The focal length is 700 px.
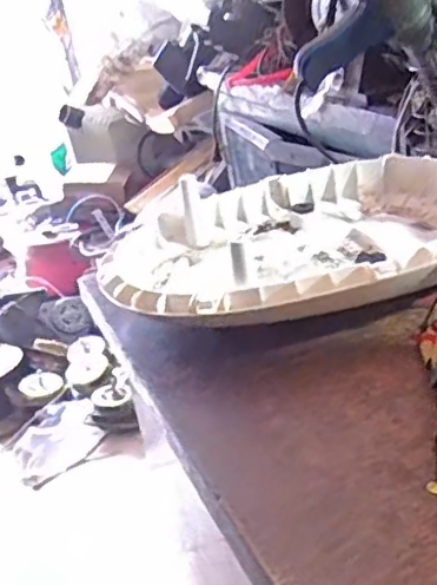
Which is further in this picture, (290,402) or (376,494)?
(290,402)

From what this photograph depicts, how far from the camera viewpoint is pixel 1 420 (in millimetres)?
2048

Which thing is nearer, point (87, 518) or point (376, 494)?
point (376, 494)

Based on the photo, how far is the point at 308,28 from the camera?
1.378 m

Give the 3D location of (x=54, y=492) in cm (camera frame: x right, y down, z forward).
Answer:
(-39.8, 49.2, 176.5)

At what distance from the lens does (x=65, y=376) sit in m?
2.110

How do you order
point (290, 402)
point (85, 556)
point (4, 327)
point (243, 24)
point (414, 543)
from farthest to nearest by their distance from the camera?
point (4, 327) > point (243, 24) > point (85, 556) > point (290, 402) > point (414, 543)

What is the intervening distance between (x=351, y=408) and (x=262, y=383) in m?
0.068

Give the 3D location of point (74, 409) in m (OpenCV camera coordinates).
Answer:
(-0.395, 0.326, 1.993)

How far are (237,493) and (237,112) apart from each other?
4.847 ft

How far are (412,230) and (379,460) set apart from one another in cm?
31.8

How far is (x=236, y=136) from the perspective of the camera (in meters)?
1.792

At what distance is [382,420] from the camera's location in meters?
0.421

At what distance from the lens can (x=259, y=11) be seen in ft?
5.702

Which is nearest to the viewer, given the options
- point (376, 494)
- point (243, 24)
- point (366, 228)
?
point (376, 494)

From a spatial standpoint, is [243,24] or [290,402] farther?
[243,24]

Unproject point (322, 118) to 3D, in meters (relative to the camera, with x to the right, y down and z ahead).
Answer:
(0.194, -0.323, 1.290)

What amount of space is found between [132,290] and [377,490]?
0.817 feet

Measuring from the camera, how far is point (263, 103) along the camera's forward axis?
157.9cm

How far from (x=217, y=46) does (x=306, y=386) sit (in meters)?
1.606

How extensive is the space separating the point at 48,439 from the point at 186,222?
1.373 meters

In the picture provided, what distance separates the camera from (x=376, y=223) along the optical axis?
67.5cm

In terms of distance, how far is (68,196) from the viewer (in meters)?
2.600
